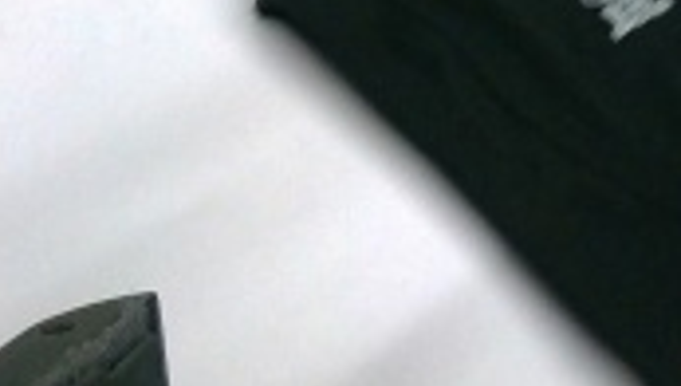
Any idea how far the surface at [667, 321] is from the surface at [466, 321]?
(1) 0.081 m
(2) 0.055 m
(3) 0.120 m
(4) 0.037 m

2

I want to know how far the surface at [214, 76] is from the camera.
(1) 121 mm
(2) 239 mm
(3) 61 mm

2

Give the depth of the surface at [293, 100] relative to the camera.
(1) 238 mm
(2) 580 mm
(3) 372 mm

1

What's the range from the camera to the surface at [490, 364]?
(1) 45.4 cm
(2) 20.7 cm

2

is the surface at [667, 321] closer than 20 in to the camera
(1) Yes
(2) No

1

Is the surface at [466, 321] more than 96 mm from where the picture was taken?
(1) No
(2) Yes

2

